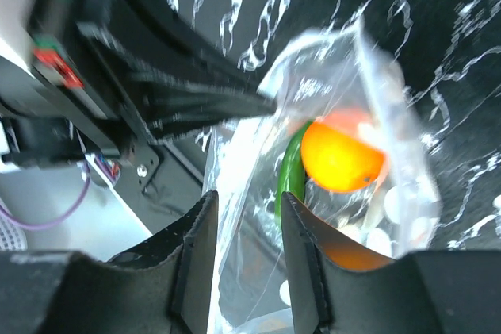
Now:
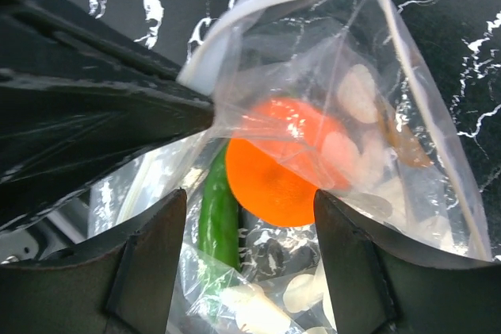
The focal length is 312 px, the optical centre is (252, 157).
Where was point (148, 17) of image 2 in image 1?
[233, 1]
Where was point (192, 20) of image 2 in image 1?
out of view
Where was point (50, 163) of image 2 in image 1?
moved
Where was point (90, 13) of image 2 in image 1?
[194, 0]
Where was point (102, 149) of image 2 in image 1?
moved
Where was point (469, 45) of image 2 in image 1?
[462, 9]
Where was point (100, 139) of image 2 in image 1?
moved
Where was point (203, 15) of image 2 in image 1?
out of view
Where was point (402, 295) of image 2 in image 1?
on the gripper
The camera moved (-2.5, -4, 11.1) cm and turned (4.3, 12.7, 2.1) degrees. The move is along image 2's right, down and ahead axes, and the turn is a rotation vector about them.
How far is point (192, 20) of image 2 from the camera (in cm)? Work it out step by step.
Match in image 1: out of view, so can't triangulate
Estimated depth ≈ 23.8 cm
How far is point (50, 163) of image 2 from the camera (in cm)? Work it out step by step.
Match in image 1: it moved, so can't triangulate
Estimated depth ≈ 8.4 cm
